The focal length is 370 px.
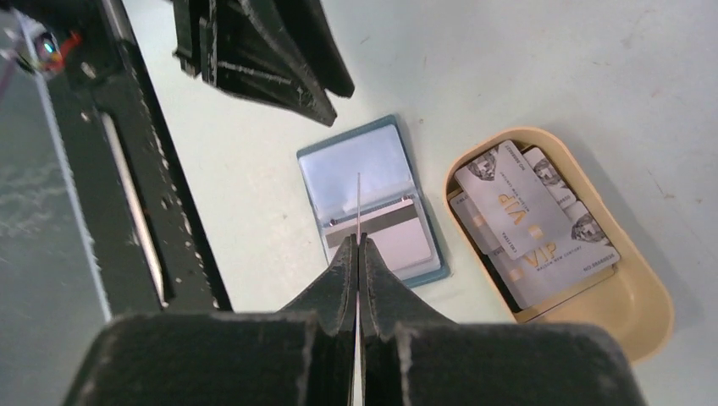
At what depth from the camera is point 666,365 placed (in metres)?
0.280

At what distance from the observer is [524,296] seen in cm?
28.9

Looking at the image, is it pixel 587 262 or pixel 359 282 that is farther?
pixel 587 262

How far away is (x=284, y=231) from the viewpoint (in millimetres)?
362

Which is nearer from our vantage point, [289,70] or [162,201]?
[289,70]

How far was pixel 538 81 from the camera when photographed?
0.327 metres

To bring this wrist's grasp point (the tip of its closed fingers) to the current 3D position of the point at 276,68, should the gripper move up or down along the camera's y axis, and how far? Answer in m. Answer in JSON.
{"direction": "up", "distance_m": 0.099}

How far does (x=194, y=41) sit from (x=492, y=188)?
238 millimetres

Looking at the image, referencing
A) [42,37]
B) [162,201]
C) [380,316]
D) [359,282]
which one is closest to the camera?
[380,316]

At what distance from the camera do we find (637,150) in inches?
11.91

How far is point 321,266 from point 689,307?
30.2 cm

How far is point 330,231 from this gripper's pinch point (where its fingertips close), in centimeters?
18.9

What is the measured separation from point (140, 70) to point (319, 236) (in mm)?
301

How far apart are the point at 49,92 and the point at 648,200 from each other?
652 mm

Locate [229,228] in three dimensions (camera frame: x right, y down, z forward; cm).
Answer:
(-13.7, 2.6, 37.5)

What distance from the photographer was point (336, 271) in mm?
105

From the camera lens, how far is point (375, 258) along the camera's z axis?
11.7cm

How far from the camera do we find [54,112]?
0.440 metres

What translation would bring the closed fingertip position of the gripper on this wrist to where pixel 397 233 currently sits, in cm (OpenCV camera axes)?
(3.3, 1.0, 17.1)

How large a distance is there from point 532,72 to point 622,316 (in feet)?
0.718

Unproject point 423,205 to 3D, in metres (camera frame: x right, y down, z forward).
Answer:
(0.056, 0.003, 0.332)

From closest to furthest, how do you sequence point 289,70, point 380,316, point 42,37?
1. point 380,316
2. point 289,70
3. point 42,37

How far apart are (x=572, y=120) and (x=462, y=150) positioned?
97mm

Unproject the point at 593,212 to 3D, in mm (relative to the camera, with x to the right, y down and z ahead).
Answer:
(182, 8, 285)

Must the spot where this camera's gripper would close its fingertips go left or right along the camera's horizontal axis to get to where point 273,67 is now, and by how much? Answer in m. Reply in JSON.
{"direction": "left", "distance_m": 0.053}

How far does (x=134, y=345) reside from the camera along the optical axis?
0.102 feet

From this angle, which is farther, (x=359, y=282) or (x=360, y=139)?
(x=360, y=139)
